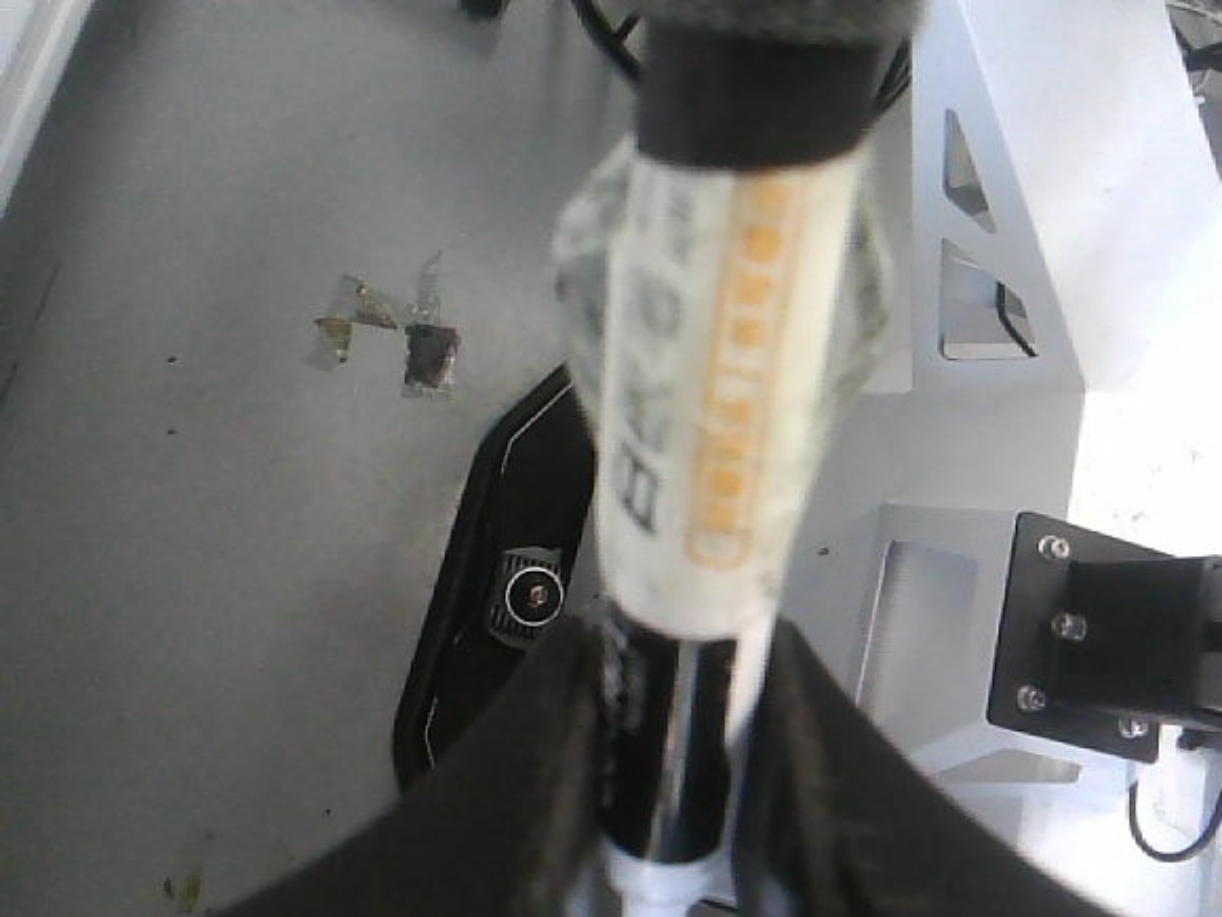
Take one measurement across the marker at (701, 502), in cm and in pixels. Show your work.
True size: about 1.8 cm
Opposite edges: (597, 487), (799, 516)
Size in the image = sqrt((799 - 597)^2 + (516 - 487)^2) = 204 px
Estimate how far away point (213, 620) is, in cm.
95.2
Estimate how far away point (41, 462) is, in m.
0.926
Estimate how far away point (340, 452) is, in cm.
101.2
